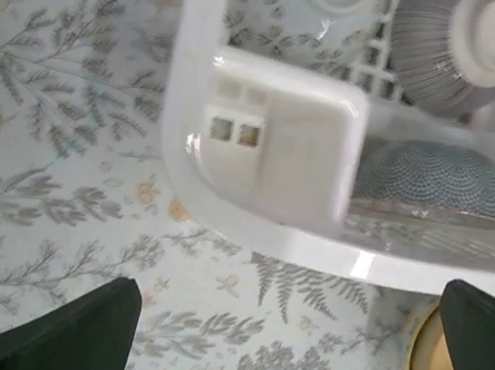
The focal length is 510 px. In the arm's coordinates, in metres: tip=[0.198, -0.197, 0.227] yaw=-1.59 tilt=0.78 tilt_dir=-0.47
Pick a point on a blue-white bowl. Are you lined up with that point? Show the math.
Blue-white bowl: at (411, 180)
Spot straight below the gripper: (223, 238)
Error right in the picture ≈ 0.126 m
Error up in the picture ≈ 0.016 m
Picture right, in the arm's axes = (cos(yaw), sin(yaw)) = (cos(-1.59), sin(-1.59)) = (-0.019, -1.000)
Picture up, in the arm's axes = (-sin(yaw), cos(yaw)) = (1.000, -0.019)
Move = error right * picture right + error up * picture up = 0.126 * (-0.019, -1.000) + 0.016 * (1.000, -0.019) = (0.014, -0.126) m
Target = tip + move = (0.198, -0.197) + (0.014, -0.126) = (0.212, -0.323) m
Distance to move = sqrt(0.014^2 + (-0.126)^2) = 0.127 m
Lined up (within 0.02 m)? 0.127 >= 0.02, so no
